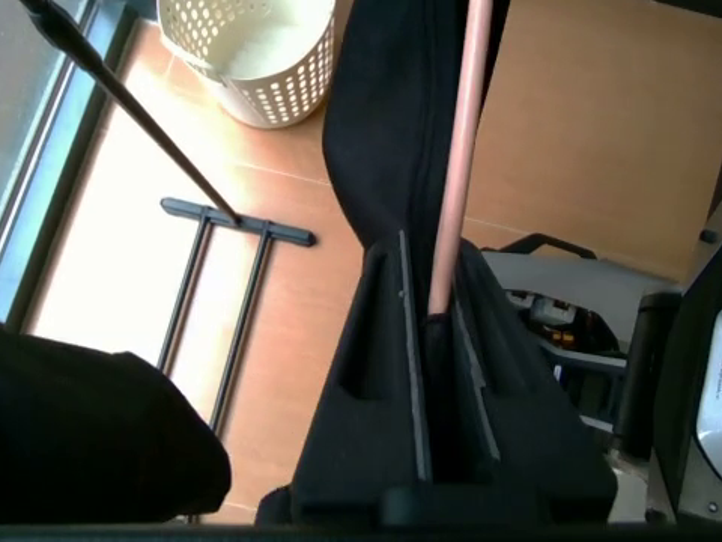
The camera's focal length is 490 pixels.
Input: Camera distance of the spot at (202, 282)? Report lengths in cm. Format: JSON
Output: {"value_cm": 125}
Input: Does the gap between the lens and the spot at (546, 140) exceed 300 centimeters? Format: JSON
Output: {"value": false}
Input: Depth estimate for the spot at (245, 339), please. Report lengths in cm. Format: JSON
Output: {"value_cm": 123}
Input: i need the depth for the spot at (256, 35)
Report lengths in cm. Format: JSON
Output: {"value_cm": 133}
